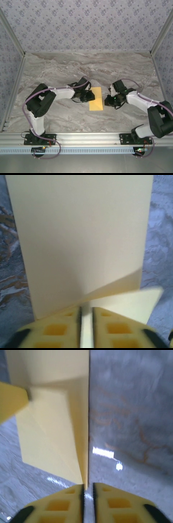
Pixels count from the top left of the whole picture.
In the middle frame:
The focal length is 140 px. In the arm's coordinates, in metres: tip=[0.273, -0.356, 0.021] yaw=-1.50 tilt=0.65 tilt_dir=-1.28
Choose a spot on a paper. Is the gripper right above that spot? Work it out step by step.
Paper: pixel (79, 236)
Where the gripper would land: (81, 310)
Error right in the image: about -0.002 m
Error up in the image: about 0.050 m
Image right, in the arm's axes = (cos(yaw), sin(yaw)) = (cos(-1.50), sin(-1.50)) = (0.071, -0.997)
Image up, in the arm's axes = (-sin(yaw), cos(yaw)) = (0.997, 0.071)
Move = error right * image right + error up * image up = -0.002 * (0.071, -0.997) + 0.050 * (0.997, 0.071) = (0.050, 0.006) m
New position = tip + move = (0.273, -0.356) + (0.050, 0.006) = (0.323, -0.350) m
Distance to move = sqrt(0.050^2 + 0.006^2) = 0.050 m
Lined up (within 0.02 m)? 0.050 >= 0.02, so no
